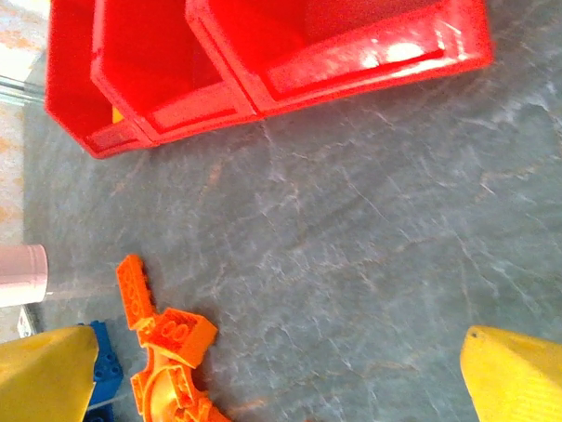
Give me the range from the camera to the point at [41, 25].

59.6 cm

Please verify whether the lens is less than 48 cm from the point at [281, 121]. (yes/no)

yes

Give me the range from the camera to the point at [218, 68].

20.0 cm

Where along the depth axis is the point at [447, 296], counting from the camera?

17.1 cm

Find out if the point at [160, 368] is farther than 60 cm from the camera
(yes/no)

no

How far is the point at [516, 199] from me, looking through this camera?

15.4 cm

